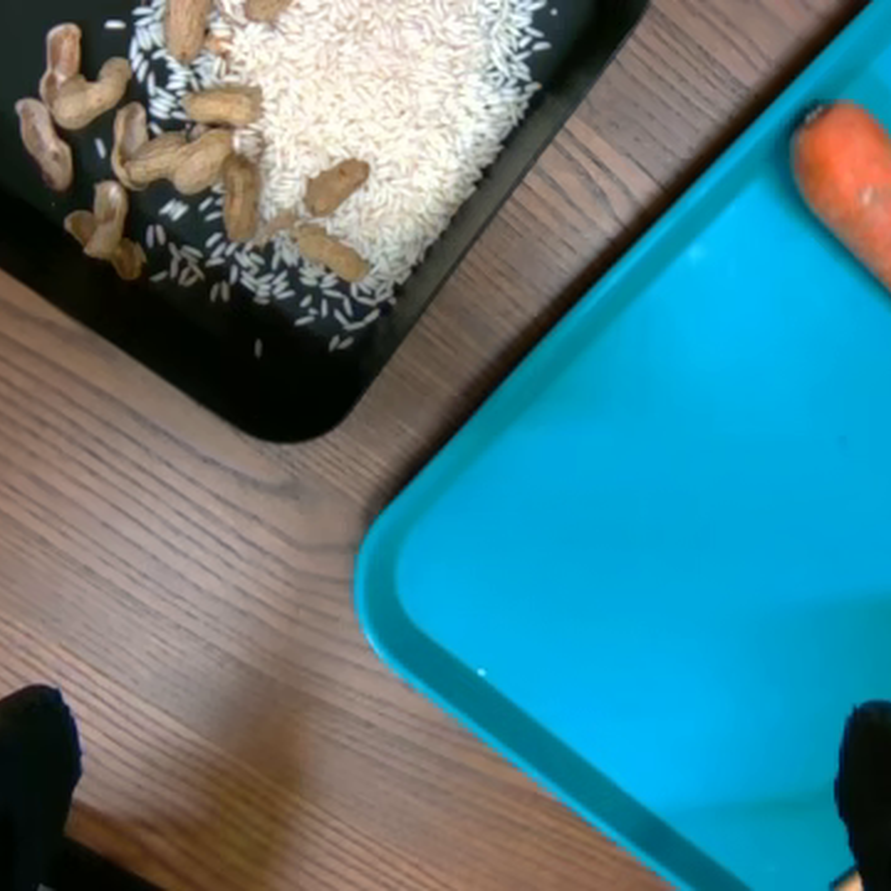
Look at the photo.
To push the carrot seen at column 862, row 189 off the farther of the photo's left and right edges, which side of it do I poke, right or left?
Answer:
right
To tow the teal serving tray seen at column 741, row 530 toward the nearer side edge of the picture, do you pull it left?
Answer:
no
